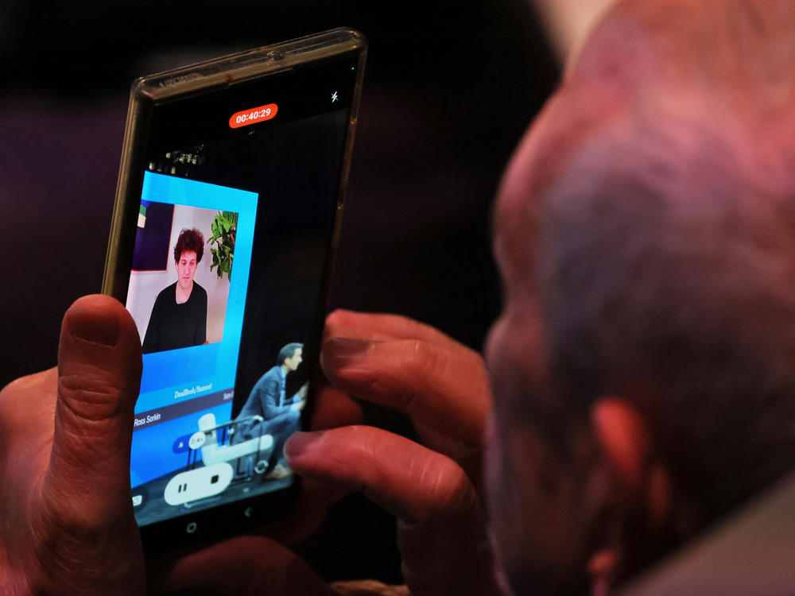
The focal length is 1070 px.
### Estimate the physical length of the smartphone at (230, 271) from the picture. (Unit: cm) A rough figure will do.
16 centimetres.

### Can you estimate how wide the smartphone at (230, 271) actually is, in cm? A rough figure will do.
7 centimetres.

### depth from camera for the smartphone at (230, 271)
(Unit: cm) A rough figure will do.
33 centimetres.

